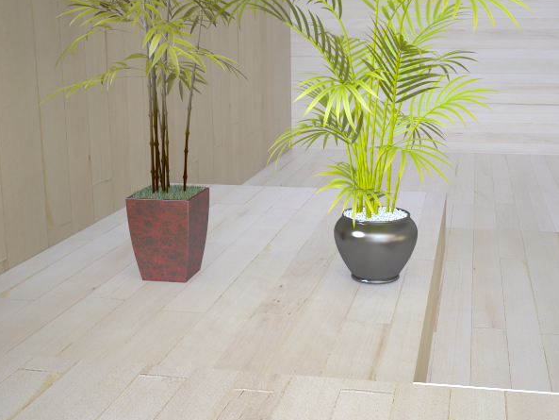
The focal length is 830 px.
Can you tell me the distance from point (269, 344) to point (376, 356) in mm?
274

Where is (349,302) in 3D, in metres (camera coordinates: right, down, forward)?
(0.20, 0.26, 2.39)

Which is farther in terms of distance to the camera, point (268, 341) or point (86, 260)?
point (86, 260)

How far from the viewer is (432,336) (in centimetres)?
280

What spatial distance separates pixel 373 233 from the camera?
2.44 m

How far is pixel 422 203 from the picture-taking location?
361 centimetres

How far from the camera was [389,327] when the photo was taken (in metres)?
2.20

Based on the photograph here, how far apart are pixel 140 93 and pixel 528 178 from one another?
9.39ft

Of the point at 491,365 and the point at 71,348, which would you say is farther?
the point at 491,365

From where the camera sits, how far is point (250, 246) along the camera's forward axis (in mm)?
2981

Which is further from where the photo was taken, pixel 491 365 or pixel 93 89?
pixel 93 89

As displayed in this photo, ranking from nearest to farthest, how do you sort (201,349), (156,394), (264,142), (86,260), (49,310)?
(156,394), (201,349), (49,310), (86,260), (264,142)

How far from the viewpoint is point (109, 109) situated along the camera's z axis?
11.3 ft

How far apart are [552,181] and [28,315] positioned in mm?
3932

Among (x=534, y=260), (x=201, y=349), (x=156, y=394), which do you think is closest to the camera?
(x=156, y=394)

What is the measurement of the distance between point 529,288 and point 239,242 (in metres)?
1.18

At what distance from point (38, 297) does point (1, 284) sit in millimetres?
195

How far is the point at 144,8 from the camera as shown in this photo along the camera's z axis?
245cm

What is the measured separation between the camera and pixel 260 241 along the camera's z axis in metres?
3.05

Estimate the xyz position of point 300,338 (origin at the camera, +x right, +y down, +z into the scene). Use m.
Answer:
(0.05, 0.33, 2.14)

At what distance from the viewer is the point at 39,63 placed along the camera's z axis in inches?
114

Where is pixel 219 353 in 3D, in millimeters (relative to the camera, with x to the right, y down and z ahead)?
(-145, 348, 2056)

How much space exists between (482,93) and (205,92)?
2661 mm
